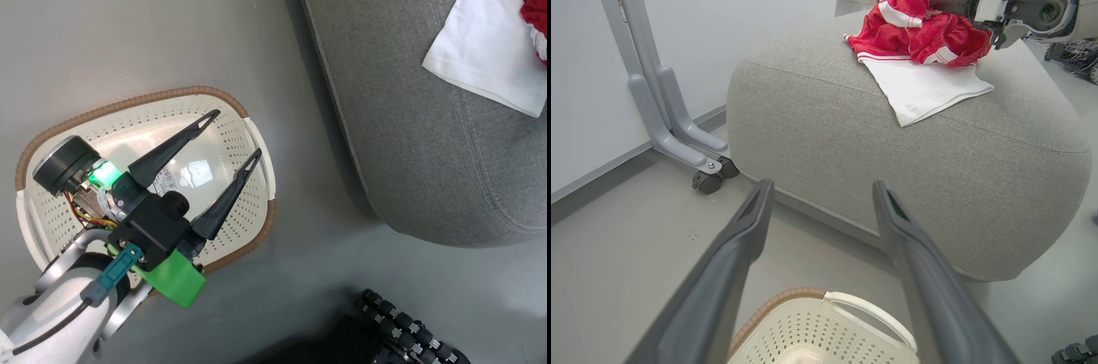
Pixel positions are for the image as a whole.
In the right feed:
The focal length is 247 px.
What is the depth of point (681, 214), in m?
0.54
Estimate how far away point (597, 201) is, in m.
0.54
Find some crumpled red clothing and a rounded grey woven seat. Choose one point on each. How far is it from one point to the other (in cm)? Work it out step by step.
Crumpled red clothing: at (923, 39), depth ≈ 32.2 cm
Rounded grey woven seat: at (846, 131), depth ≈ 33.8 cm
Offset across the image ≈ 15.7 cm
Depth offset = 33.8 − 32.2 = 1.6 cm
Total distance = √(offset across the image² + depth offset²) = √(15.7² + 1.6²) = 15.8 cm
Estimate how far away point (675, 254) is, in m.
0.47
